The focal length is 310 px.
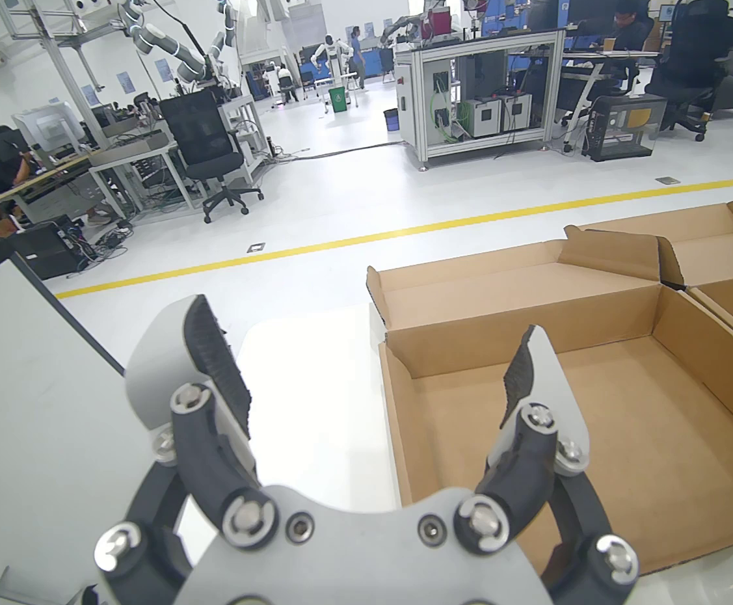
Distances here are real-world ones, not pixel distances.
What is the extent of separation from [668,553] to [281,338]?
0.461 meters

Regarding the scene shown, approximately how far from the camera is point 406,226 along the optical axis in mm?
2193

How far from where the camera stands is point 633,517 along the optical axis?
0.220m

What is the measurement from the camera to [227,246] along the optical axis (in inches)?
96.97

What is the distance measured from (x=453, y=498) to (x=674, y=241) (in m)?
0.674

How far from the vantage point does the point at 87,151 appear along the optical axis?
3209 mm

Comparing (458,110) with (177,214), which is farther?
(177,214)

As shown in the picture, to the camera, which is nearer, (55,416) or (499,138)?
(55,416)

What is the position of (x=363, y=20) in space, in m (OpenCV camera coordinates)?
(-0.056, -4.731, 5.094)

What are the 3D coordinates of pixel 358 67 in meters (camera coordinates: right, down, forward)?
(-0.147, -4.043, 5.297)

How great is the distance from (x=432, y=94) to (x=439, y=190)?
0.871 m

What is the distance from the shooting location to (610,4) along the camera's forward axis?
2.095 m

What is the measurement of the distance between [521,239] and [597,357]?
167.8cm

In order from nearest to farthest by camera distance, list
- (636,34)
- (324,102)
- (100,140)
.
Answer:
(636,34)
(100,140)
(324,102)

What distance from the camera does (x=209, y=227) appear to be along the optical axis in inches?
112.80

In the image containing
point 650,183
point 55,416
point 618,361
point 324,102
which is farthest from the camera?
point 324,102

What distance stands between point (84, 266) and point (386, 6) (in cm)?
580.8

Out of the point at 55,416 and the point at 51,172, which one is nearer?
the point at 55,416

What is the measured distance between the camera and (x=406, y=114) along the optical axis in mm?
2939

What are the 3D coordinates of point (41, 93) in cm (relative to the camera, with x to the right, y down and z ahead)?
(-382.4, -247.3, 330.1)

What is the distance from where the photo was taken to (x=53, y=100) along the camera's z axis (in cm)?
332.2

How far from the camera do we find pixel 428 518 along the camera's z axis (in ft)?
0.193

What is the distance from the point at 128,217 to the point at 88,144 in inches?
35.75
